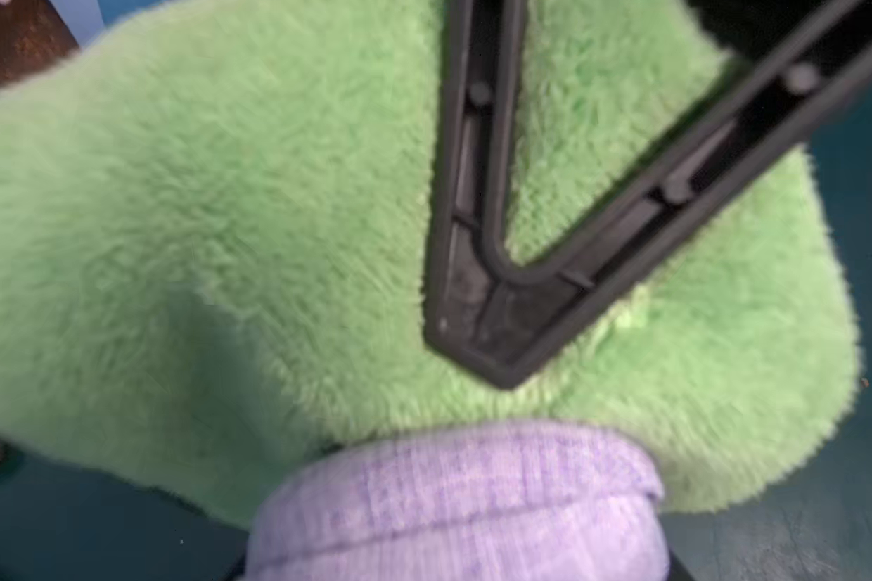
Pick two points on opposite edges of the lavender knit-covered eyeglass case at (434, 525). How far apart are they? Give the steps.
Real size ≈ 5.6 cm
Opposite edges: (254, 525), (660, 525)
Apparent size = 660 - 254 = 406 px
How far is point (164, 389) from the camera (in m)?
0.069
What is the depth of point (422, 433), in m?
0.065
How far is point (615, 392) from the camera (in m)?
0.066
